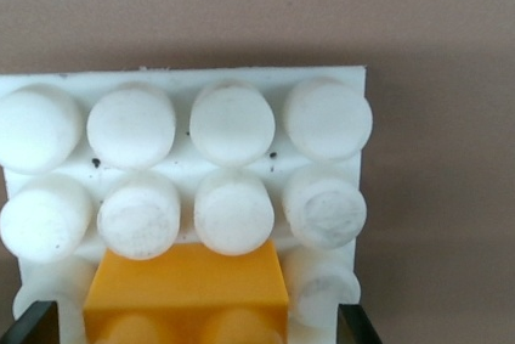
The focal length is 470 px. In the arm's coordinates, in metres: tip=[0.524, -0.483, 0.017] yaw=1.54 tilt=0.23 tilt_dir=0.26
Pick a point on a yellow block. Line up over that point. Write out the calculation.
Yellow block: at (188, 282)
Where the gripper would land: (200, 313)
Offset right in the picture ≈ -0.004 m
Offset up in the picture ≈ 0.019 m
Picture right, in the arm's axes = (cos(yaw), sin(yaw)) = (cos(1.54), sin(1.54)) = (0.031, 1.000)
Picture up, in the arm's axes = (-sin(yaw), cos(yaw)) = (-1.000, 0.031)
Move = offset right · picture right + offset up · picture up = -0.004 · (0.031, 1.000) + 0.019 · (-1.000, 0.031) = (-0.019, -0.003) m
Goal = tip + move = (0.524, -0.483) + (-0.019, -0.003) = (0.505, -0.486) m
Length of the move = √((-0.019)² + (-0.003)²) = 0.019 m
Lined up already (within 0.02 m)? 0.019 < 0.02, so yes
